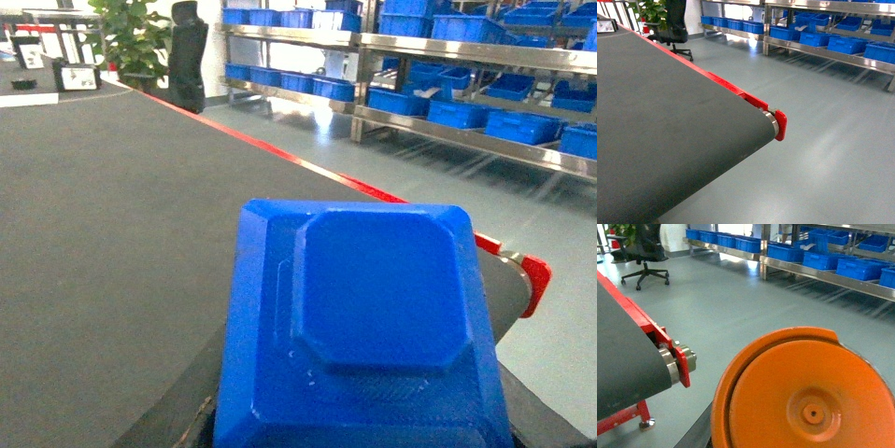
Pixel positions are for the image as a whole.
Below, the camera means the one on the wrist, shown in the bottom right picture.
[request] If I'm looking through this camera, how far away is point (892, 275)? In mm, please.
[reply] 2114 mm
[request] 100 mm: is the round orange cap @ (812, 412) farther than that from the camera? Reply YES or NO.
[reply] NO
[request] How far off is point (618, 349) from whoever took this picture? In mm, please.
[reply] 523 mm
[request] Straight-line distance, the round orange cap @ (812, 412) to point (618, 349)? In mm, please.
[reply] 535 mm
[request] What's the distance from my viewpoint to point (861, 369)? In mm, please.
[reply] 68 mm
